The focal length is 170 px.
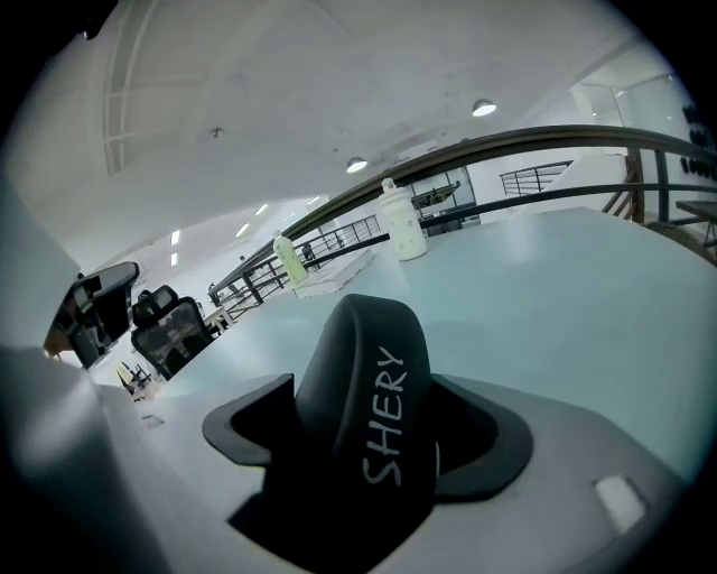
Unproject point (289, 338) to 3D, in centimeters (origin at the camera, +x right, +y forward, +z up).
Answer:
(-12.9, 30.7, -8.8)

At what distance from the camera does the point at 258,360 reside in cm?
27.6

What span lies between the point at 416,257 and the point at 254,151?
13.166 ft

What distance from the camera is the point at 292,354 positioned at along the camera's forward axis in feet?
0.822

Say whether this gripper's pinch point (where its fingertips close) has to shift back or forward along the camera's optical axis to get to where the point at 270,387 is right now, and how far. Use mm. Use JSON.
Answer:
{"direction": "back", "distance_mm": 25}

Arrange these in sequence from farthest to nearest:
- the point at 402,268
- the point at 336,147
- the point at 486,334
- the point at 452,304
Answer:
1. the point at 336,147
2. the point at 402,268
3. the point at 452,304
4. the point at 486,334

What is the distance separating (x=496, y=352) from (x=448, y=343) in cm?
4.6

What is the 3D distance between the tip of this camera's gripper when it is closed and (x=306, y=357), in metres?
0.148

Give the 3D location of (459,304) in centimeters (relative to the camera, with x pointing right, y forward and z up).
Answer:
(13.0, 19.5, -1.6)

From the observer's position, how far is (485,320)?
0.503ft

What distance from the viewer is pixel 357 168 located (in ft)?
12.053

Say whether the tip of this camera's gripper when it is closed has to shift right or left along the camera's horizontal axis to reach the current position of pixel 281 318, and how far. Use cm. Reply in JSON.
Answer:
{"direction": "left", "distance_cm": 19.1}

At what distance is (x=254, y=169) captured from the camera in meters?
2.759

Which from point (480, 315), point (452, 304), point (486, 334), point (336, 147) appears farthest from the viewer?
point (336, 147)

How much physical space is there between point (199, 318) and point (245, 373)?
1.193 metres

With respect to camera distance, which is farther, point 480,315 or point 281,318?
point 281,318

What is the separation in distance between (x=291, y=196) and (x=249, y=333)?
4736 mm

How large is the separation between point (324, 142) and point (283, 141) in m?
1.148

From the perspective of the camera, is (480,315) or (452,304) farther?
(452,304)

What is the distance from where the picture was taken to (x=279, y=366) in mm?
235

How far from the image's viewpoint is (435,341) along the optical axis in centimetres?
16.2

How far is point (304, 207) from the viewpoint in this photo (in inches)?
237.20

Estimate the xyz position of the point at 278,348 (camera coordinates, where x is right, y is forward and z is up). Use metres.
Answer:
(-0.145, 0.289, -0.104)

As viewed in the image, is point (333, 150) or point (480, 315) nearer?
point (480, 315)

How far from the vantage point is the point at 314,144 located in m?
3.296

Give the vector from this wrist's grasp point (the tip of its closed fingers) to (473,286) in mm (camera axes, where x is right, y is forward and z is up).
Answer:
(171, 107, 61)

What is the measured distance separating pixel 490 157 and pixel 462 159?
0.103 m
